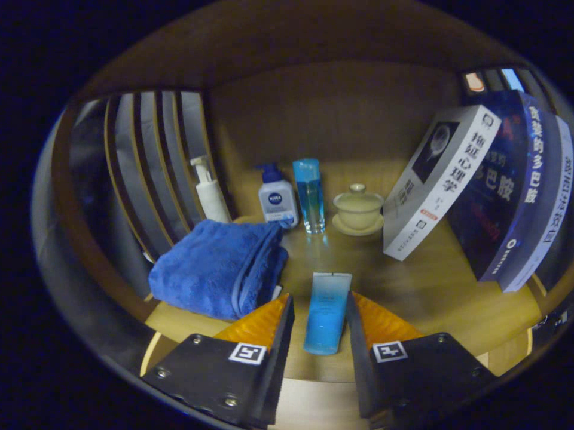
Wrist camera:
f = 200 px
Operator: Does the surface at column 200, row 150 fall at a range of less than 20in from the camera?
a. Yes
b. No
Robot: a
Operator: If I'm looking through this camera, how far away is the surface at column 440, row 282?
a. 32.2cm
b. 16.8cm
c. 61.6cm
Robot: b
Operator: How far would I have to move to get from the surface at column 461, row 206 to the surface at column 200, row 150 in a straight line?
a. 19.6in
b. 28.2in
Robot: a
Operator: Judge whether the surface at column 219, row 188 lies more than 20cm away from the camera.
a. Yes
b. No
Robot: a
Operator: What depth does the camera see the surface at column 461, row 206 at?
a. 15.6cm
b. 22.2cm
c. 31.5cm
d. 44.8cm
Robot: b
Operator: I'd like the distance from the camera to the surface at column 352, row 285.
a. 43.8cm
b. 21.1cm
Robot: b
